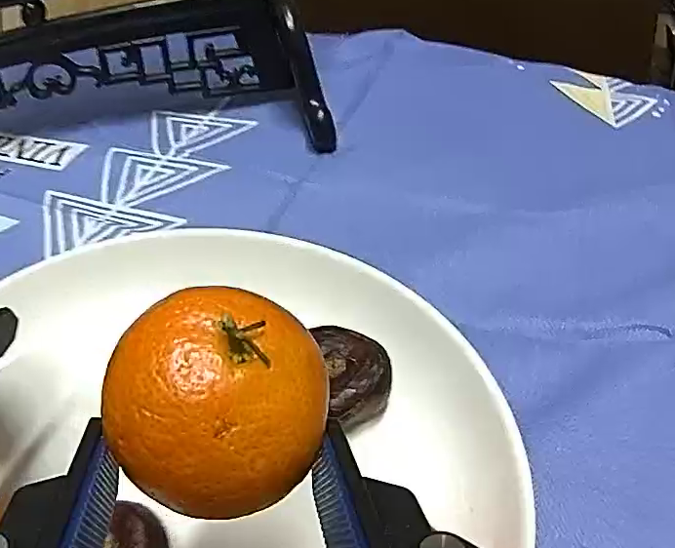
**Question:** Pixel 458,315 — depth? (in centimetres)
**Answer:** 28.0 centimetres

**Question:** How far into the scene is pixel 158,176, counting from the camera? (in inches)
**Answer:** 14.7 inches

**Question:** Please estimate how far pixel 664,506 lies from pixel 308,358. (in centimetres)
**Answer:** 18.4 centimetres

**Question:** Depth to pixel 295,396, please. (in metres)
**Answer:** 0.102 metres

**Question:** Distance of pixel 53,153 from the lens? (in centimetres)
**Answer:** 39.9 centimetres

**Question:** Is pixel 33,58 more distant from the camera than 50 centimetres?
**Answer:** No

